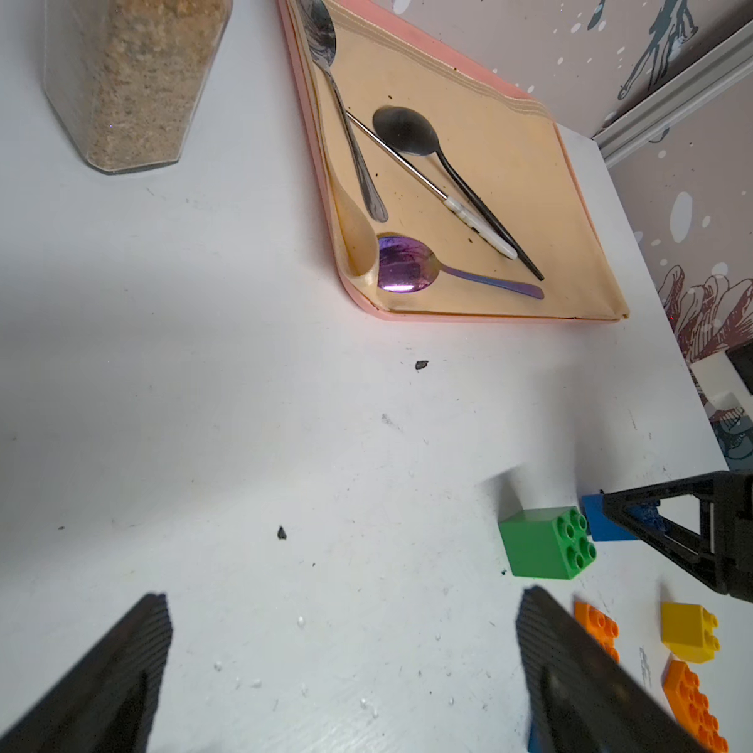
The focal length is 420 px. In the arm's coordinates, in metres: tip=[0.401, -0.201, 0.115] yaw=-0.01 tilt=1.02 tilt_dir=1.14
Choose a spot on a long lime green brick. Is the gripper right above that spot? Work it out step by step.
Long lime green brick: at (548, 547)
Where the gripper would land: (202, 590)
Error right in the image ~ 0.194 m
Error up in the image ~ 0.018 m
Image right, in the arm's axes = (cos(yaw), sin(yaw)) = (cos(-0.01), sin(-0.01)) = (1.000, -0.010)
Image up, in the arm's axes = (-sin(yaw), cos(yaw)) = (0.010, 1.000)
Move = error right * image right + error up * image up = 0.194 * (1.000, -0.010) + 0.018 * (0.010, 1.000) = (0.194, 0.016) m
New position = tip + move = (0.401, -0.201) + (0.194, 0.016) = (0.595, -0.185) m
Length of the move = sqrt(0.194**2 + 0.016**2) = 0.195 m
Lined up (within 0.02 m)? 0.195 >= 0.02, so no
